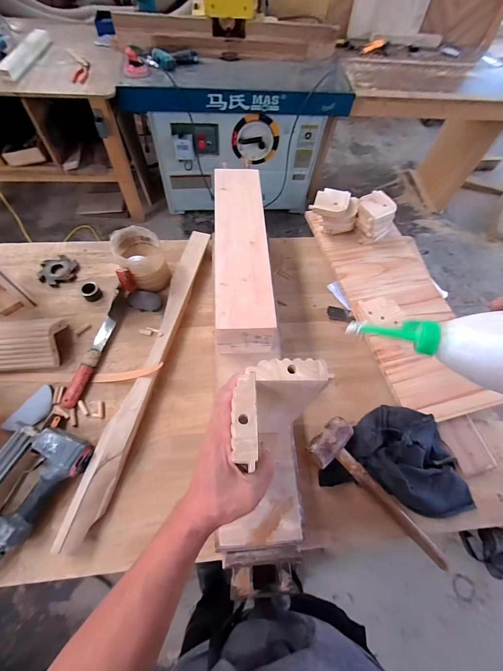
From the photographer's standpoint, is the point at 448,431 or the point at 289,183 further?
the point at 289,183

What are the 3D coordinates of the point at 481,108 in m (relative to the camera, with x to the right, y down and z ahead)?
(1.184, -1.169, 1.499)

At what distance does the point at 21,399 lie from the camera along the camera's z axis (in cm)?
65.6

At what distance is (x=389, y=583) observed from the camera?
3.744 feet

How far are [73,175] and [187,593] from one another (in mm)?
2068

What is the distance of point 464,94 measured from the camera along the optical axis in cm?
144.7

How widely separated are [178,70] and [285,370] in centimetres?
161.4

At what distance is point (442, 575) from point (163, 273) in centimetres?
154.8

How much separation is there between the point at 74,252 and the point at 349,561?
1.51 metres

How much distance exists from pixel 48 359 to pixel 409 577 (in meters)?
1.48

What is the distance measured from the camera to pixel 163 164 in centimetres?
159.1

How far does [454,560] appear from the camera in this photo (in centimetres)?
117.9

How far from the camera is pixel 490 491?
0.64 meters

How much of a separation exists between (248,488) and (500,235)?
8.098 ft

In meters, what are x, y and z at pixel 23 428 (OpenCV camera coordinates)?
(-0.452, 0.184, 0.576)

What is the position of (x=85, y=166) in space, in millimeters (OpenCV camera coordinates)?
(-903, -919, 1582)

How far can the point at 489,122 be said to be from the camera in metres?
1.53

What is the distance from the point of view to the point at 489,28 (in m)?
1.50

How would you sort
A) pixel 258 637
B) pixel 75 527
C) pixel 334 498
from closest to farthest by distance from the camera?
pixel 258 637, pixel 75 527, pixel 334 498

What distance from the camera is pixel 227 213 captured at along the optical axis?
704 mm

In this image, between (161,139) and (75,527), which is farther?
(161,139)

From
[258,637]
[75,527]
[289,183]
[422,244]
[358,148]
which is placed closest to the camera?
[258,637]

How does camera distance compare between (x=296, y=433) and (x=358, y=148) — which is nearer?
(x=296, y=433)
